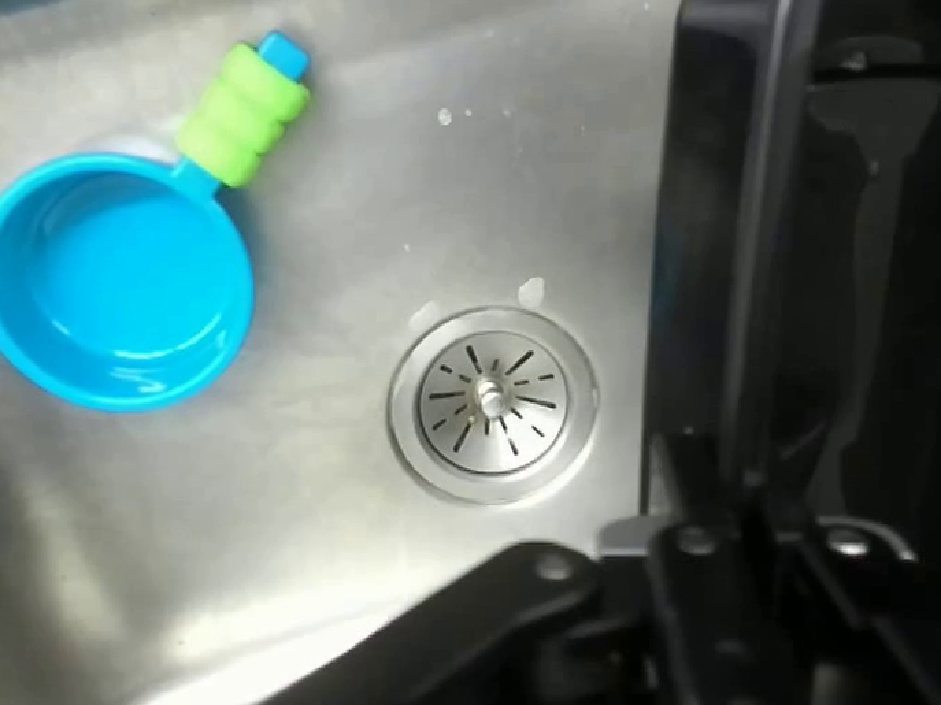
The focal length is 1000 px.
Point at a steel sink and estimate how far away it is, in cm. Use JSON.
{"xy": [323, 457], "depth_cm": 54.5}
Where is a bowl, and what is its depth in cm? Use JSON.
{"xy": [117, 286], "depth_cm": 48.1}
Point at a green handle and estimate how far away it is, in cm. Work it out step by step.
Position in the image: (243, 117)
Edges: (203, 167), (275, 69)
Size in the image = √((275 - 203)² + (167 - 69)²) = 122 px
Actual size ≈ 5.1 cm
Depth = focal length · actual size / size in the image = 1000 · 5.1 / 122 = 41.8 cm
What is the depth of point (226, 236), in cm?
44.5
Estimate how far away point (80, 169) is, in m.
0.423
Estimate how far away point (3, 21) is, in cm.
43.7
